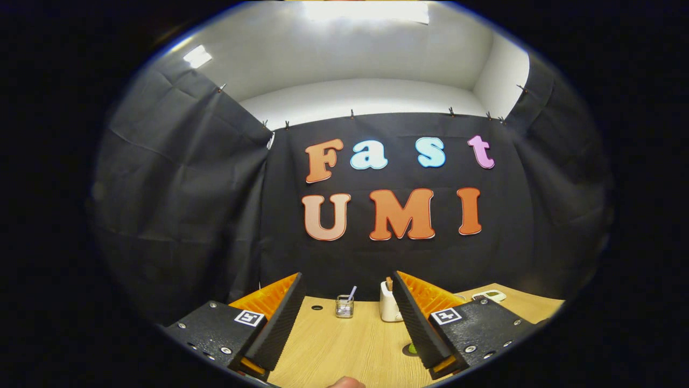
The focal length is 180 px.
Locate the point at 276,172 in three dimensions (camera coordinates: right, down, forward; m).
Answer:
(-0.492, -0.220, 1.119)

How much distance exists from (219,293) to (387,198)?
1.092 m

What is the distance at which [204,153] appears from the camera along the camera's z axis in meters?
0.653

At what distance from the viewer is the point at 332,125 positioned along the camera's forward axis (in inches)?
49.41

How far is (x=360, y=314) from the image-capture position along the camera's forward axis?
587mm

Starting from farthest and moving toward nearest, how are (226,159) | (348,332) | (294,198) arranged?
(294,198) > (226,159) > (348,332)

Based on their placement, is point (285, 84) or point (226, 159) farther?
point (285, 84)

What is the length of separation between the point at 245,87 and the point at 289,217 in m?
2.753

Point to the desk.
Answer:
(345, 350)

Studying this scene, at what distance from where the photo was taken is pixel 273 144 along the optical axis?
122.0 cm

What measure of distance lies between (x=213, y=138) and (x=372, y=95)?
203.3cm

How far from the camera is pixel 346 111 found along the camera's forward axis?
1.335m

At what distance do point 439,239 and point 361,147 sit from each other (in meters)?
0.786

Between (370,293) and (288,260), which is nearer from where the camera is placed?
(370,293)

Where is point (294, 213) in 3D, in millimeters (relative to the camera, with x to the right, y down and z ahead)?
(-336, 89, 1038)

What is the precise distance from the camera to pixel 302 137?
1263 mm

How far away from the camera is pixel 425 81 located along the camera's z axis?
6.782 feet

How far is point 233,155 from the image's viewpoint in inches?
34.49
